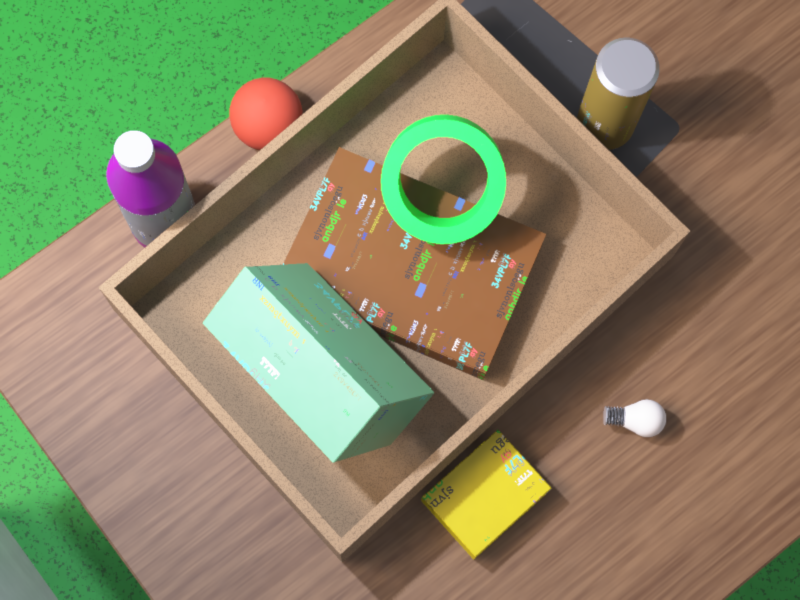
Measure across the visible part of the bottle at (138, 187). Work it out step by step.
Actual size: about 5.9 cm
Edge pixels: (115, 199), (180, 167)
Size in the image = sqrt((180 - 115)^2 + (199 - 167)^2) = 72 px
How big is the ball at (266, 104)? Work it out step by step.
Actual size: about 6.2 cm
Edge pixels: (234, 132), (288, 86)
Size in the image = sqrt((288 - 234)^2 + (132 - 86)^2) = 71 px
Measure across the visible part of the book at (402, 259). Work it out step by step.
Actual size: about 19.8 cm
Edge pixels: (305, 217), (514, 307)
Size in the image = sqrt((514 - 305)^2 + (307 - 217)^2) = 228 px
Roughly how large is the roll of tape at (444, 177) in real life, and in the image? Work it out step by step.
Actual size: about 10.6 cm
Edge pixels: (416, 236), (472, 122)
Size in the image = sqrt((472 - 416)^2 + (236 - 122)^2) = 127 px
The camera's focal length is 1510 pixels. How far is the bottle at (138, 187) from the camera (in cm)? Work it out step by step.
Depth = focal length * actual size / size in the image = 1510 * 5.9 / 72 = 123.7 cm
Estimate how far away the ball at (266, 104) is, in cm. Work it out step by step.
Depth = focal length * actual size / size in the image = 1510 * 6.2 / 71 = 131.9 cm
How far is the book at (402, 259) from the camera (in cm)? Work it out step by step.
Depth = focal length * actual size / size in the image = 1510 * 19.8 / 228 = 131.1 cm
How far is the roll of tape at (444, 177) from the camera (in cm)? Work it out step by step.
Depth = focal length * actual size / size in the image = 1510 * 10.6 / 127 = 126.0 cm
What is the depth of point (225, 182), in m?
1.282
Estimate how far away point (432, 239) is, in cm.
127.0
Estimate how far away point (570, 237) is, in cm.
135.0
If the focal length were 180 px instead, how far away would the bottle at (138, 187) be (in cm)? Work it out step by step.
Depth = focal length * actual size / size in the image = 180 * 5.9 / 72 = 14.8 cm
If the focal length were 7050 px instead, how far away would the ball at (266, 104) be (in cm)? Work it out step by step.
Depth = focal length * actual size / size in the image = 7050 * 6.2 / 71 = 615.6 cm
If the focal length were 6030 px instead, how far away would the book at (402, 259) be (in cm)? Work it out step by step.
Depth = focal length * actual size / size in the image = 6030 * 19.8 / 228 = 523.7 cm
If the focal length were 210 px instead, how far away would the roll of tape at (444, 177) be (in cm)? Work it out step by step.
Depth = focal length * actual size / size in the image = 210 * 10.6 / 127 = 17.5 cm
